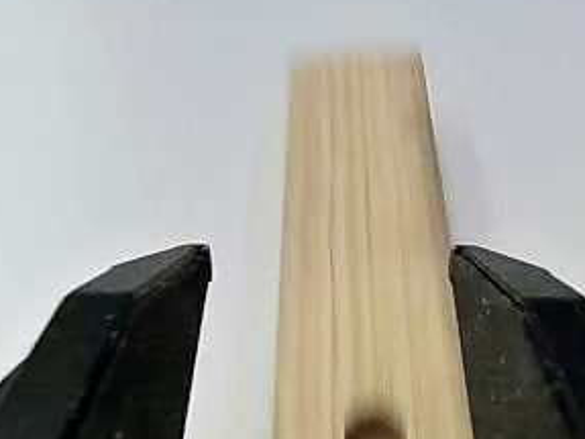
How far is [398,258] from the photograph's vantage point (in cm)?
13.7

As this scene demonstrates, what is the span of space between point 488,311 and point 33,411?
0.055 metres

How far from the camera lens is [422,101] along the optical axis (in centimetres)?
17.0

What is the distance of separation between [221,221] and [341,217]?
3.6 cm

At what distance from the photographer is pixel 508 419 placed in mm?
72

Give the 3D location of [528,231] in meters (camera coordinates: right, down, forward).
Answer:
(0.067, 0.004, 0.170)

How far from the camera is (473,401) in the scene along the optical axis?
8.5 cm

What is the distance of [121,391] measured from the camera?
0.068m

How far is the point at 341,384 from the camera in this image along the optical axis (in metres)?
0.118

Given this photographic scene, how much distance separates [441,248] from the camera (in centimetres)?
13.9

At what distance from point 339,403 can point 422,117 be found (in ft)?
0.277

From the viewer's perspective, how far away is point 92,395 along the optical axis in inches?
2.51

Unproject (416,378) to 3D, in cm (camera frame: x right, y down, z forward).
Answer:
(2.4, 3.1, 11.9)

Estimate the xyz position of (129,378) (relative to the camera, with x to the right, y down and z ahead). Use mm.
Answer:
(-18, 18, 71)

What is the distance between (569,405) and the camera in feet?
0.195
